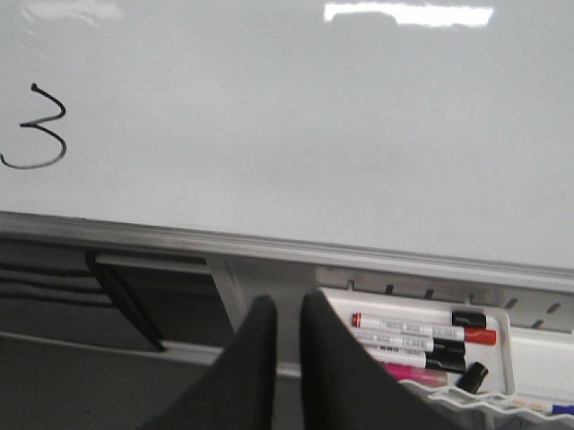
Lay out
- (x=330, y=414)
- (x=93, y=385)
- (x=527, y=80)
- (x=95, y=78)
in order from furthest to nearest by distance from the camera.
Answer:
(x=93, y=385) → (x=95, y=78) → (x=527, y=80) → (x=330, y=414)

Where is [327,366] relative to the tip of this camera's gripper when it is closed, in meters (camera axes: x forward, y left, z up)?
(-0.039, -0.006, 0.003)

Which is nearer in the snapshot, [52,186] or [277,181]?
[277,181]

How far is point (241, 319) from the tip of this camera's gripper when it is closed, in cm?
46.5

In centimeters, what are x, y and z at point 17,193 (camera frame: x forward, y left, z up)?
(37.6, 23.2, 1.0)

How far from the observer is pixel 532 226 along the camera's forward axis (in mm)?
318

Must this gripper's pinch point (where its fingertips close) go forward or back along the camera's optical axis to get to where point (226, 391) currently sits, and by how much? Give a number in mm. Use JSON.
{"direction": "back", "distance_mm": 46}

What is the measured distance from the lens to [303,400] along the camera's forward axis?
108 mm

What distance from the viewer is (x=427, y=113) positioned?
0.973 ft

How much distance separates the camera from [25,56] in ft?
1.071

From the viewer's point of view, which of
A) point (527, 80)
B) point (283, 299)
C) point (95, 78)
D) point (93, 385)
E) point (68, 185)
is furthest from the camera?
point (93, 385)

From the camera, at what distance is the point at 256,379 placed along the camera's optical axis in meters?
0.075

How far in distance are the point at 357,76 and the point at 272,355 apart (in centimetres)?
24.4

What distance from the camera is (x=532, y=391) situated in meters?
0.463

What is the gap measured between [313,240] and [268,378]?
0.894ft

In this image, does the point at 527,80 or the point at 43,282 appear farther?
the point at 43,282

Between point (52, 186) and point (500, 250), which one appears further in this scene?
point (52, 186)

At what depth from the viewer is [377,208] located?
1.084ft

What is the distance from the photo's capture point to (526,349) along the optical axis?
487 mm

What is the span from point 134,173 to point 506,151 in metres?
0.275

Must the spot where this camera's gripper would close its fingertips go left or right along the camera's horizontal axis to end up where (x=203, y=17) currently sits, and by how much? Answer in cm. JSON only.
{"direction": "left", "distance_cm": 5.9}

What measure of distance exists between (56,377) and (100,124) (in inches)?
42.16

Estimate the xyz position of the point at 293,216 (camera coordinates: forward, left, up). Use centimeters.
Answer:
(34.3, -0.2, -0.8)

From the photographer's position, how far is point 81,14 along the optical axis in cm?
30.7

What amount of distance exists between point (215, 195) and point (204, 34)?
0.118m

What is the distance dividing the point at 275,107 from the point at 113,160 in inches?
5.47

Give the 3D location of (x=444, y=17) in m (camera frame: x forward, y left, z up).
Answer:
(0.271, -0.094, 0.115)
